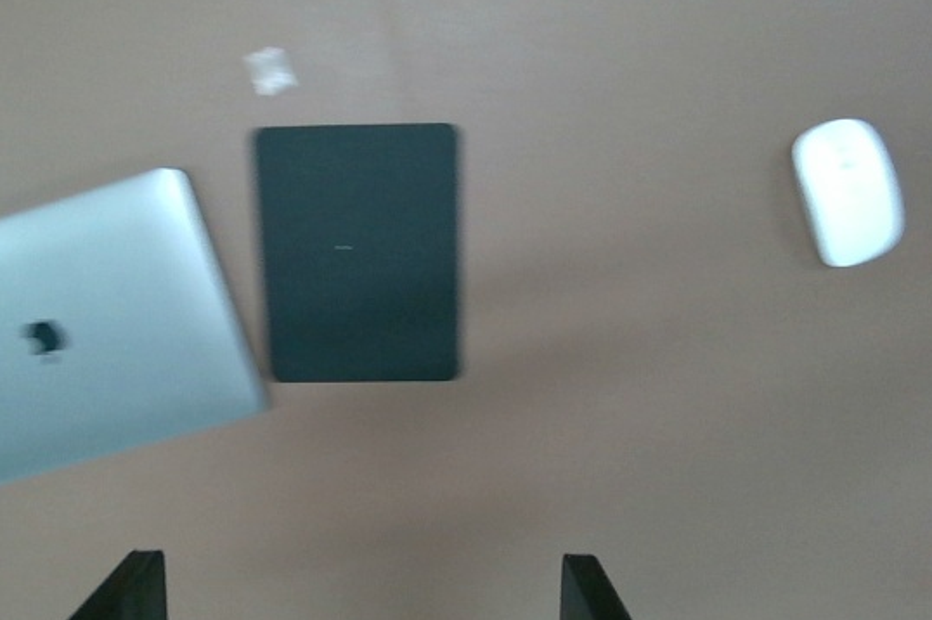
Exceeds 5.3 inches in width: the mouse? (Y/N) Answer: N
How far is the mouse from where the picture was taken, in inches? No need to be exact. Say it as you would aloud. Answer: Twenty inches
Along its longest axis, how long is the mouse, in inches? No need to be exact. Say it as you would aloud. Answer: Four inches
